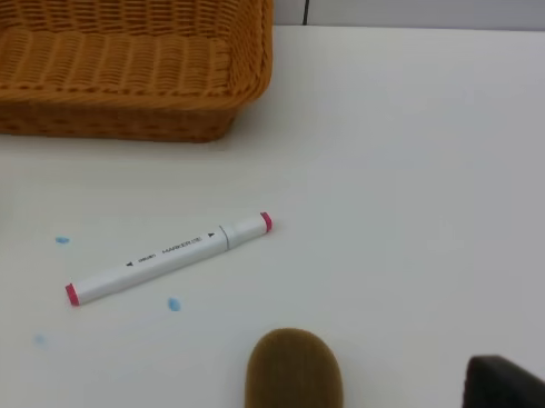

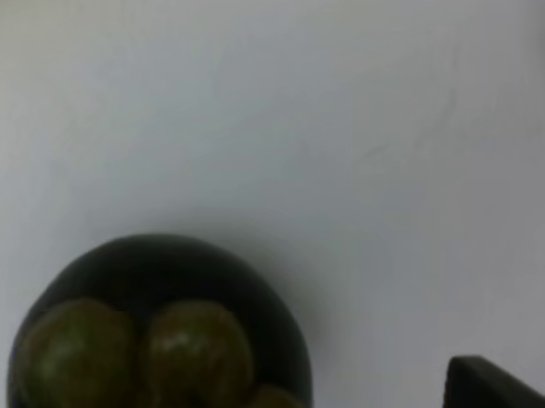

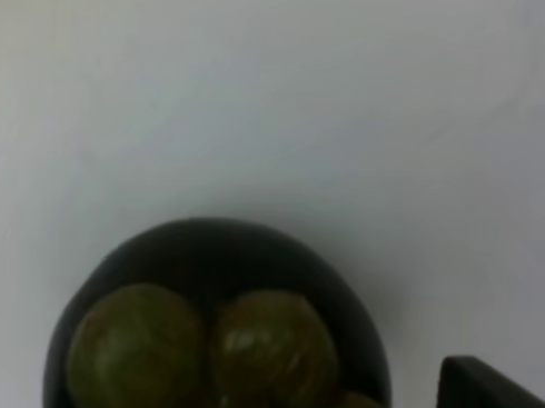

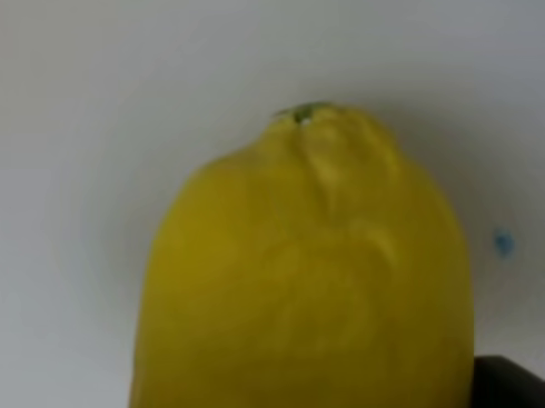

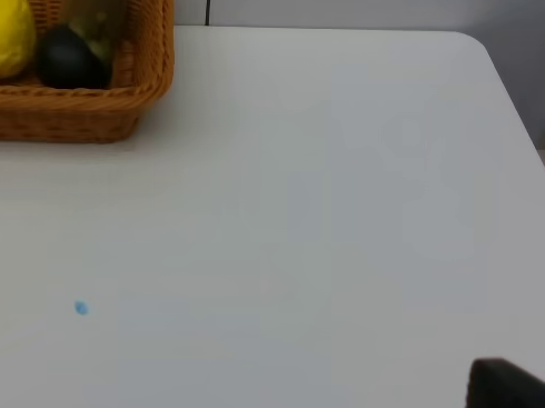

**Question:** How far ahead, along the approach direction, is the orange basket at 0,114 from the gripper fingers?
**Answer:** About 40.3 centimeters.

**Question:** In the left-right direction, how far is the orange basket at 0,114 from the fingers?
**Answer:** 14.6 centimeters to the left.

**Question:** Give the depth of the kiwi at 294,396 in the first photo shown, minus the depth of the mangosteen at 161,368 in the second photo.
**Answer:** 23.9 centimeters.

